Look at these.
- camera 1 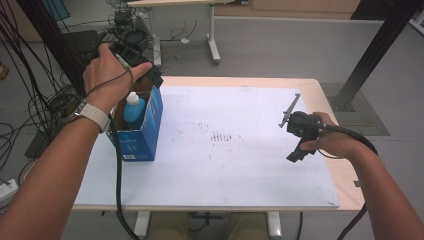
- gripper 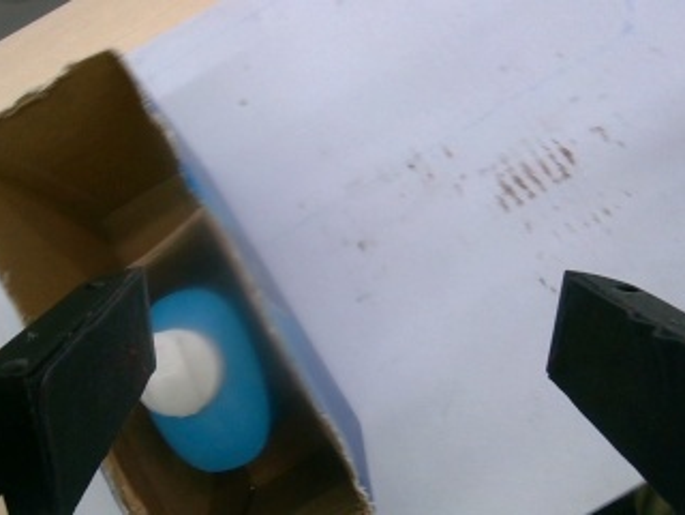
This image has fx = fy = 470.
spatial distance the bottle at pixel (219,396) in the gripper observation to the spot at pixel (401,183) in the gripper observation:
9.7 inches
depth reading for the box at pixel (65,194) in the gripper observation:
11.9 inches
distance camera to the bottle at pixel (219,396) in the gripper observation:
7.4 inches
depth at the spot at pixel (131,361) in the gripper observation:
3.4 inches
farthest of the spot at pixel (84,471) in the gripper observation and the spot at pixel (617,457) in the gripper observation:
The spot at pixel (617,457) in the gripper observation
